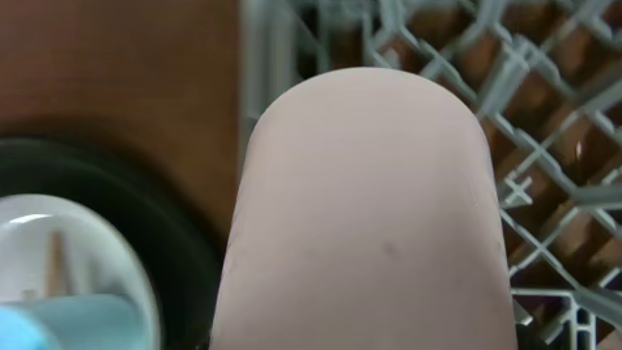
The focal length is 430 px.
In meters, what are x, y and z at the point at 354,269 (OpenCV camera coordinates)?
(0.007, 0.016, 0.071)

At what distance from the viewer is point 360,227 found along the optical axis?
75mm

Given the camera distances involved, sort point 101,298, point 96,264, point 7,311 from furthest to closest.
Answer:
1. point 96,264
2. point 101,298
3. point 7,311

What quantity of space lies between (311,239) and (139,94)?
281 millimetres

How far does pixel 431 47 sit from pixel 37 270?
0.310 m

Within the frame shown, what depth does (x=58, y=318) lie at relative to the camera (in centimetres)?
22.9

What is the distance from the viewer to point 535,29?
0.244 metres

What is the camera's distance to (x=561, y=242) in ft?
0.751

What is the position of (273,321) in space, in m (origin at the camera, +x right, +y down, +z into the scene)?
(-0.006, 0.025, 0.070)

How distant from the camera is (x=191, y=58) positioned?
1.023 feet

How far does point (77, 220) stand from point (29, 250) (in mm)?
47

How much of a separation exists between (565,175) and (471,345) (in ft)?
0.663

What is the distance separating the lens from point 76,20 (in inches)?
13.35

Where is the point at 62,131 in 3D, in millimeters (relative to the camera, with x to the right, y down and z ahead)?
(-184, -32, 331)

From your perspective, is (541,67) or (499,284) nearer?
(499,284)

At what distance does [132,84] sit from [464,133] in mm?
285

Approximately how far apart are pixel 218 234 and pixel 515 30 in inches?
8.99

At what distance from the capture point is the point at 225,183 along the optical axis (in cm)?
29.5

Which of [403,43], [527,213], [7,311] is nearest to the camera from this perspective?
[7,311]

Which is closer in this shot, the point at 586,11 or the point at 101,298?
the point at 586,11

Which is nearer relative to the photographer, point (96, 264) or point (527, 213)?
point (527, 213)

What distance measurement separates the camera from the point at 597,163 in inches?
9.06

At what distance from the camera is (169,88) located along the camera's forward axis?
314 mm
